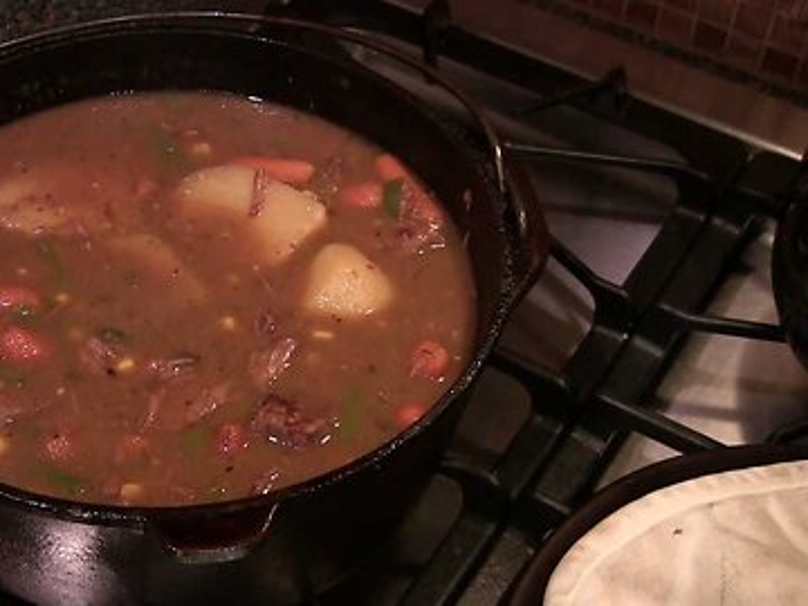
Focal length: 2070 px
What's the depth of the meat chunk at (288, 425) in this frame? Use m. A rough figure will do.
Approximately 0.79 meters.
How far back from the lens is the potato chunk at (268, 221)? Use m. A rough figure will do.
Approximately 0.89 meters.
